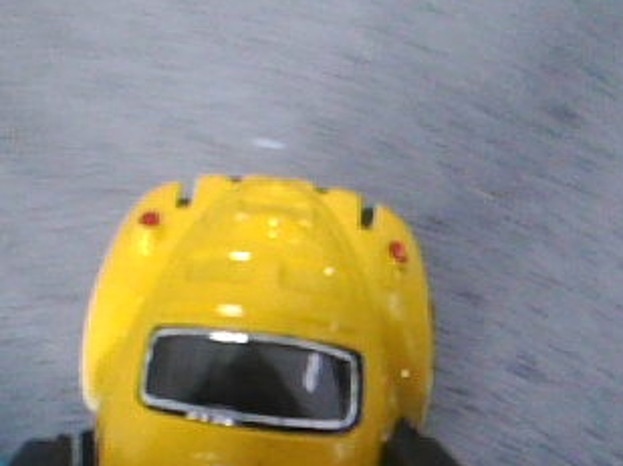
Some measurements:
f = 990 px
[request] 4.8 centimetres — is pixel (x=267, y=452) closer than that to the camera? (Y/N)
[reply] N
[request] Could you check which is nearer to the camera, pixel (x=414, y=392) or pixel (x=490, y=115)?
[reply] pixel (x=414, y=392)
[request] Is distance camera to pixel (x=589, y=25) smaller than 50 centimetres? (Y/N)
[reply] Y
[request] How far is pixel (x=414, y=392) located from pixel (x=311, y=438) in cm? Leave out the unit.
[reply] 2.1
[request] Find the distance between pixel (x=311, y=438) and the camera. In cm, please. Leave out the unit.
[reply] 11.2
